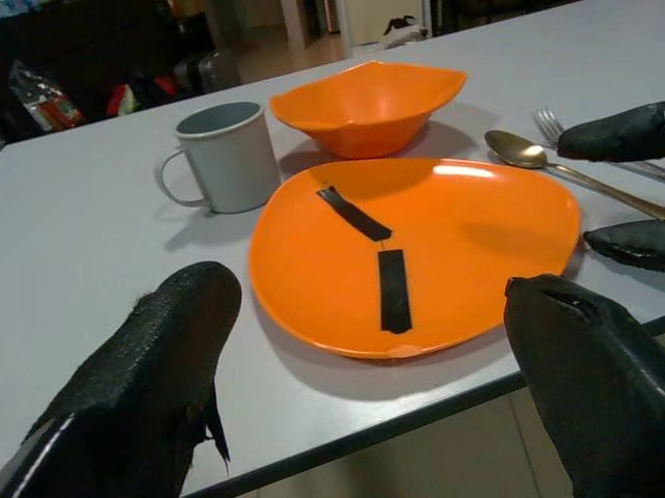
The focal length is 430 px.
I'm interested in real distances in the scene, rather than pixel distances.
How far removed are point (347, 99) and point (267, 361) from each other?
334 mm

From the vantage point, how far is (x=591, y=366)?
6.9 centimetres

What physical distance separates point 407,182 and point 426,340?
0.17 meters

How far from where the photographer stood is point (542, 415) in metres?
0.08

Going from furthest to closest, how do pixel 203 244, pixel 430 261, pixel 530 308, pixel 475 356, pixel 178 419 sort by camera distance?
pixel 203 244
pixel 430 261
pixel 475 356
pixel 530 308
pixel 178 419

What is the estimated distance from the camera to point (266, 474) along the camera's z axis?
20.0cm

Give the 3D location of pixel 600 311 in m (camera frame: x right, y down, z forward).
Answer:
(0.045, 0.010, 0.072)

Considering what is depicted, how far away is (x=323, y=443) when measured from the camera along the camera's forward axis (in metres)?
0.20

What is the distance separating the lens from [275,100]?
43.4 centimetres

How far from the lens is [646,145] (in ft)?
0.67

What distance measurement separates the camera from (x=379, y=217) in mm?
339

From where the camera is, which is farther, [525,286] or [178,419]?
[525,286]

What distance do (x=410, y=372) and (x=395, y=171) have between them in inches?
7.89

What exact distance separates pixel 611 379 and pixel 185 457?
0.07 meters

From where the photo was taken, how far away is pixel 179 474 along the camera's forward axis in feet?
0.23

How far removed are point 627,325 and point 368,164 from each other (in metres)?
0.33

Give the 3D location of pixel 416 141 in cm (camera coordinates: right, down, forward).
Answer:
(8.6, -11.5, 44.6)

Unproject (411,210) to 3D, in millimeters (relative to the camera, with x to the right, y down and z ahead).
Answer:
(62, -33, 340)

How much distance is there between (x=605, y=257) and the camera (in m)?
0.26

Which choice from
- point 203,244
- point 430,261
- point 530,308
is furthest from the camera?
point 203,244

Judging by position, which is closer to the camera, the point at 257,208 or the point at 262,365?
the point at 262,365

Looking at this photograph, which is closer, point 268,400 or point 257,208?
point 268,400

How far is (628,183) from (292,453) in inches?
12.22
